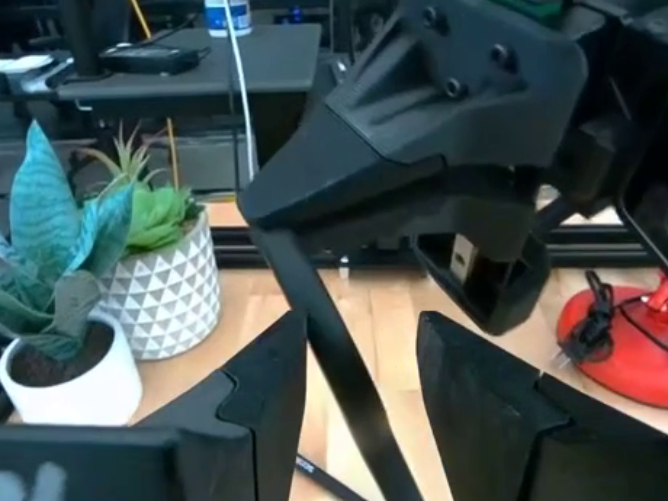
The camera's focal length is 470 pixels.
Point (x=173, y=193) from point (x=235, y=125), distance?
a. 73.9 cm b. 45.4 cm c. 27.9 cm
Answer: b
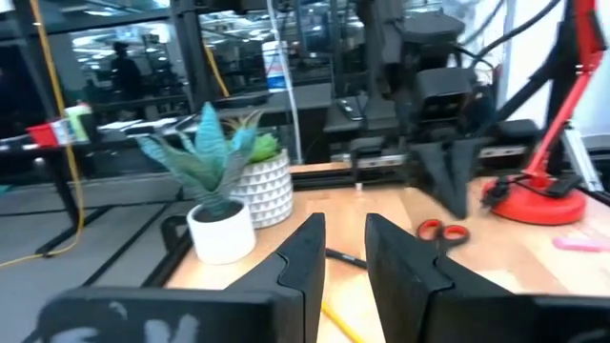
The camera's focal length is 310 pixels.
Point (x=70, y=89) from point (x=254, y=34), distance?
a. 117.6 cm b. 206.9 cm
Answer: b
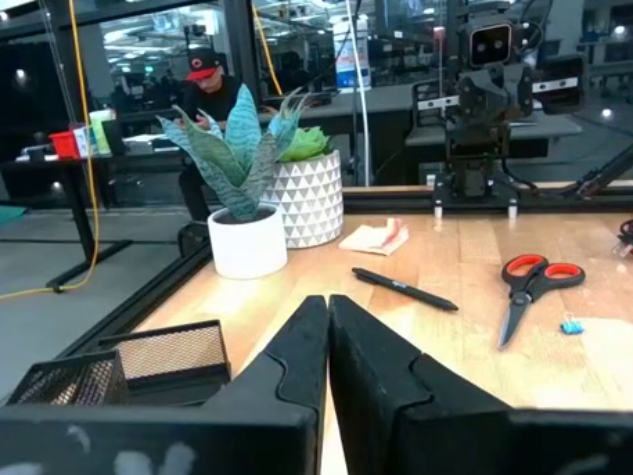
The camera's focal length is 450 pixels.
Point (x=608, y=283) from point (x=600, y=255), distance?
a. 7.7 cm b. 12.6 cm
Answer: a
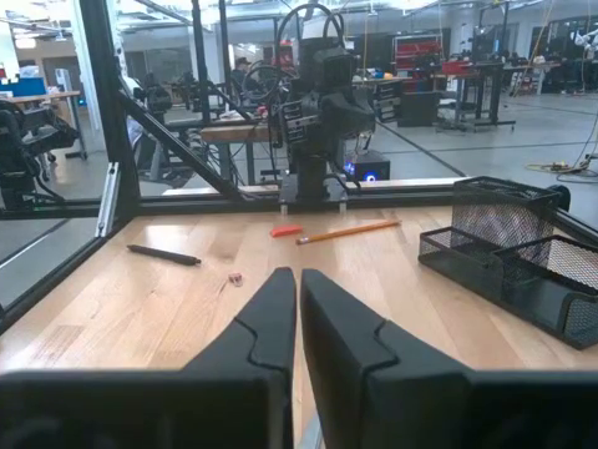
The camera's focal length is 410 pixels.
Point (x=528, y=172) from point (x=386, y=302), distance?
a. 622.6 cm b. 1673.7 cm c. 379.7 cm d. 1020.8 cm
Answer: c
